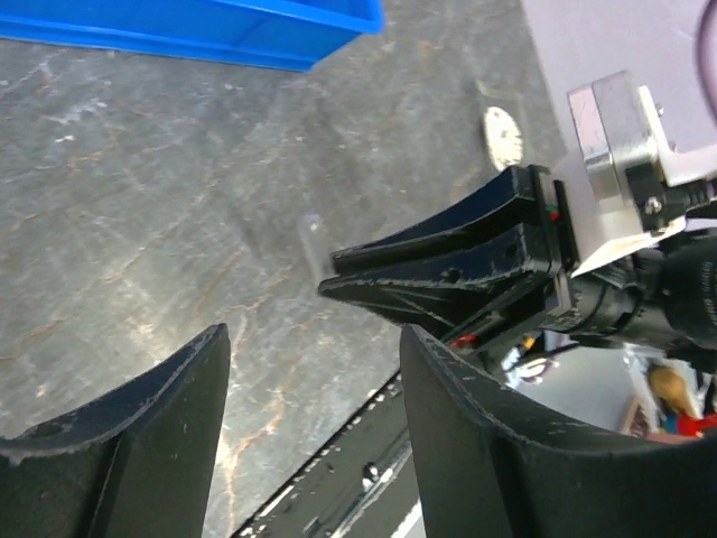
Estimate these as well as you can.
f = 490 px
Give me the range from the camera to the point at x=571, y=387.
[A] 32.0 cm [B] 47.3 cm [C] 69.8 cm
[C]
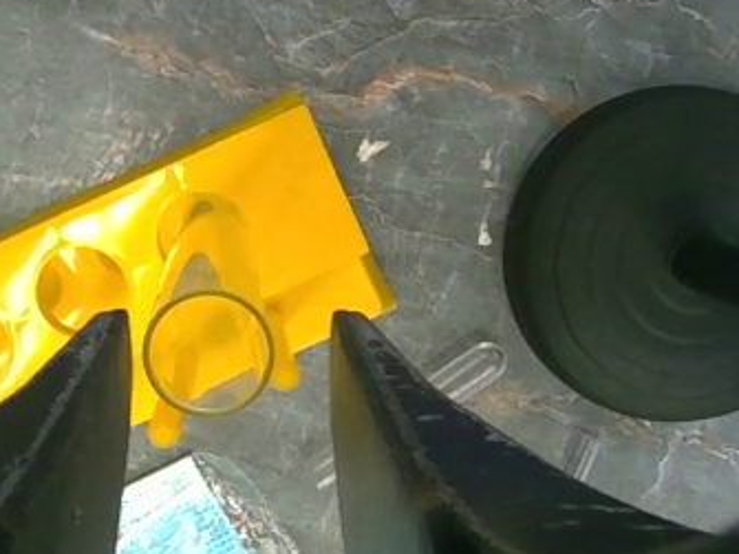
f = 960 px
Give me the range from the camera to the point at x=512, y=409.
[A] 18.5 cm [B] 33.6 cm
[B]
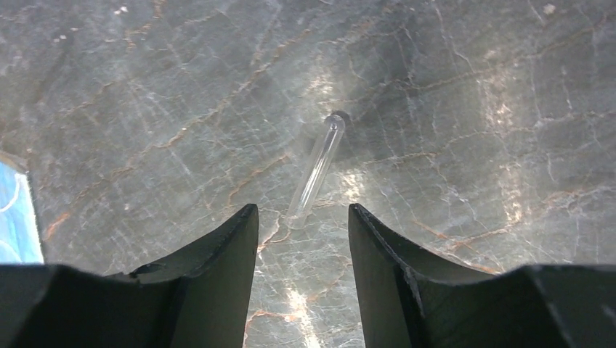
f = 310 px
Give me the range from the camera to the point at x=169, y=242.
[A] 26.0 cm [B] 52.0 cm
[A]
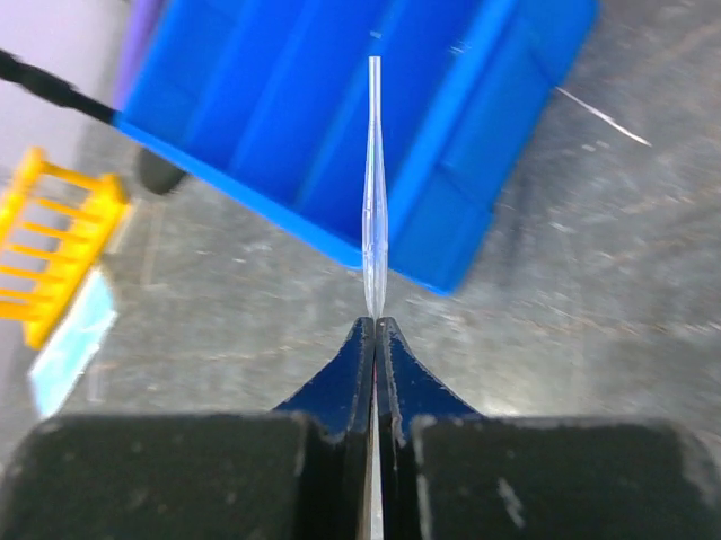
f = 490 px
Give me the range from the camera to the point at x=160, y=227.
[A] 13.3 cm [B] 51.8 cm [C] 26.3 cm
[B]
